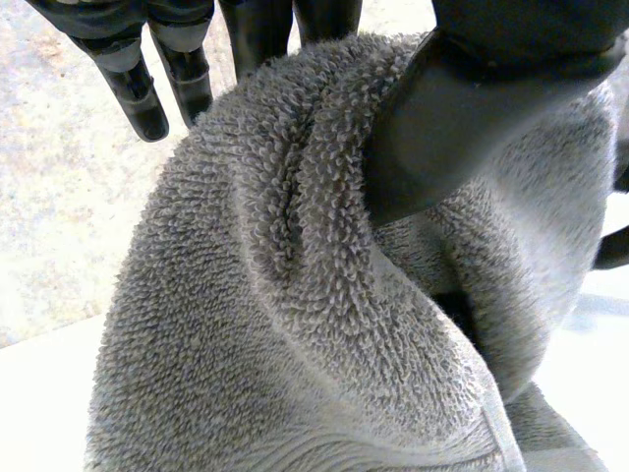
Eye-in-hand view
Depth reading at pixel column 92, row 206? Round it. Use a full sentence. Pixel column 92, row 206 sits 0.62 m from the camera.
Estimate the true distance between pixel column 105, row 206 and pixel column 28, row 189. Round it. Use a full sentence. As the crow flies, pixel column 105, row 206 to pixel column 28, row 189 is 0.11 m.
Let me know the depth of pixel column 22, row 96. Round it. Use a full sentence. From the lens, pixel column 22, row 96 is about 0.56 m away.
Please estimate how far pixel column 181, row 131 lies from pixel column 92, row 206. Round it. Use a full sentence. Pixel column 92, row 206 lies at a distance from pixel column 181, row 131 of about 0.19 m.
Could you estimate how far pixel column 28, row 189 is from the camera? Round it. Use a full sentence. The estimated depth of pixel column 28, row 189 from the camera is 0.58 m.
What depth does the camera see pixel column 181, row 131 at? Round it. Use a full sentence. Pixel column 181, row 131 is at a depth of 0.65 m.
